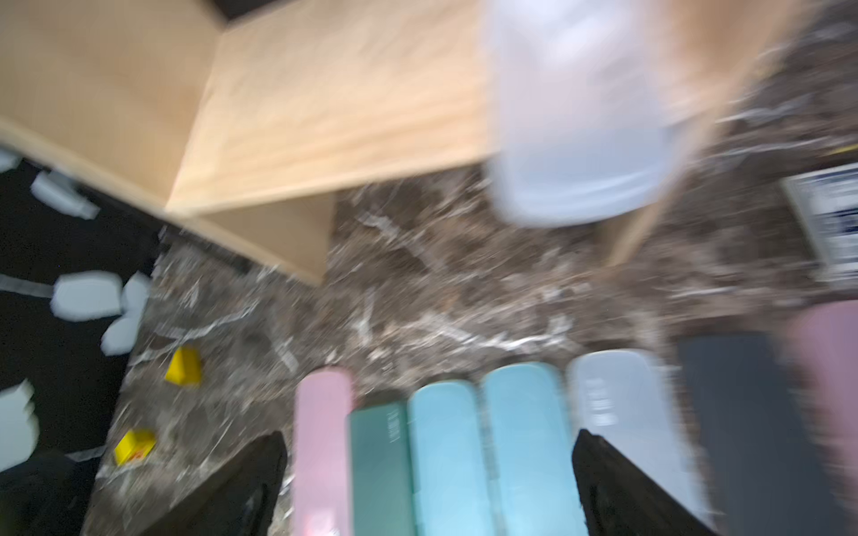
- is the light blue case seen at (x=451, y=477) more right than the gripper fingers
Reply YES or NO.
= YES
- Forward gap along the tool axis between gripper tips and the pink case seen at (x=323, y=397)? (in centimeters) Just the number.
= 22.4
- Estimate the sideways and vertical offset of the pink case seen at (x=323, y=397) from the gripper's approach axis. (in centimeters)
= left 13.6, down 22.3
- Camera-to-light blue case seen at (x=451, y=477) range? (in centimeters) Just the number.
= 30.8
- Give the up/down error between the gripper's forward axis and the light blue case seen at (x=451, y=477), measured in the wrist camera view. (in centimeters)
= down 22.3
